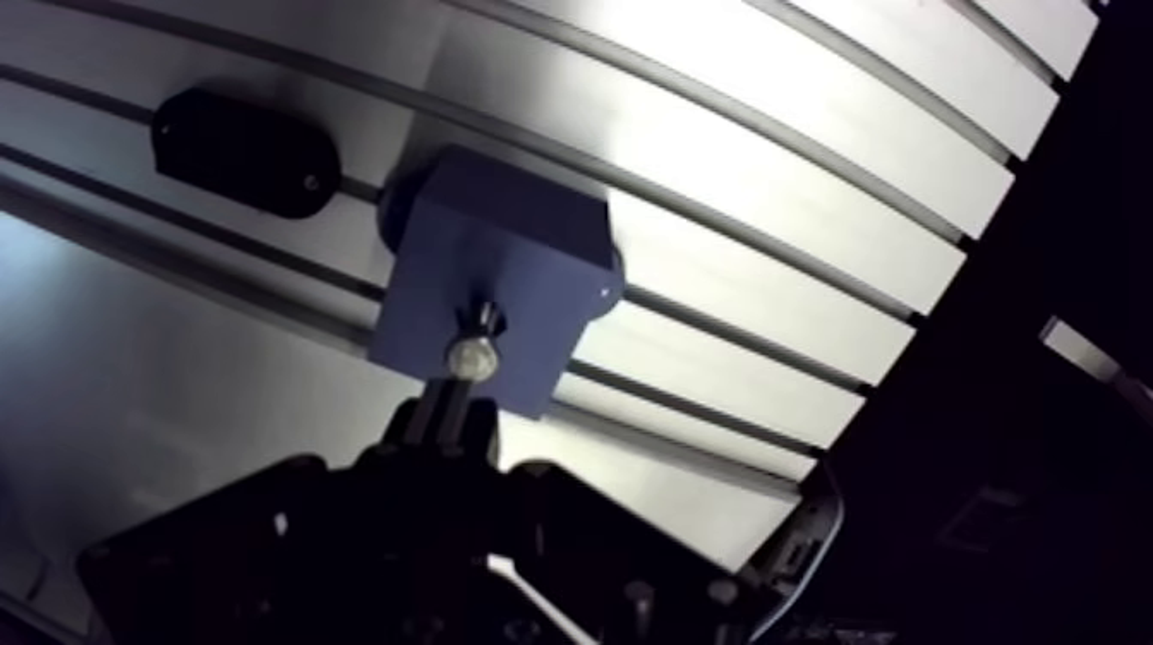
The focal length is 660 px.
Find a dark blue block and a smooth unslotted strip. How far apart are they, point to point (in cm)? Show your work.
Dark blue block: at (507, 242), depth ≈ 22.9 cm
Smooth unslotted strip: at (915, 31), depth ≈ 24.1 cm
Gap in the image plane ≈ 20.5 cm
Depth gap = 24.1 - 22.9 = 1.2 cm
Distance = √(gap in the image plane² + depth gap²) = √(20.5² + 1.2²) = 20.5 cm
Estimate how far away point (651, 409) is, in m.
0.353
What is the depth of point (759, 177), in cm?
28.3
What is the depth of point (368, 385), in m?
0.337
